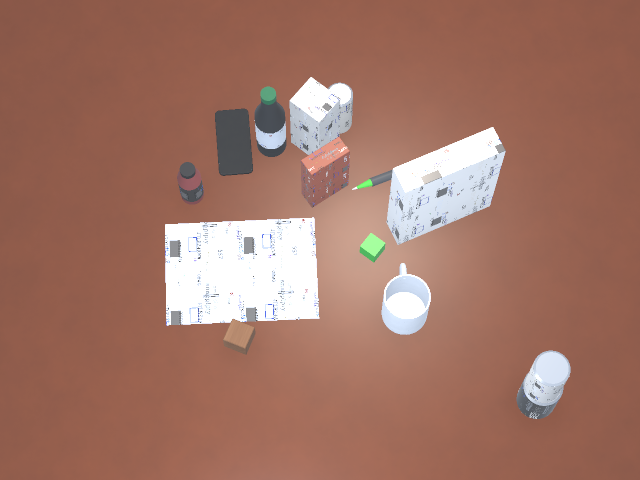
What is the direct line distance between the box near (x=314, y=116) and pixel (x=347, y=305), in m? Round it. Format: JSON
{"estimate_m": 0.4}
distance from pixel (x=613, y=169) to the bottle near (x=190, y=184), in m? Round it. Format: JSON
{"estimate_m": 0.9}
How far apart, point to point, are pixel (x=113, y=389) and the cube near (x=239, y=336), in m? Round it. Format: JSON
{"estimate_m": 0.3}
How far is pixel (x=249, y=254) to pixel (x=373, y=437), in m? Round it. Format: JSON
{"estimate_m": 0.4}
Estimate the distance from the camera to the bottle near (x=190, y=184). [m] Round it. Format: JSON
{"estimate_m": 3.0}
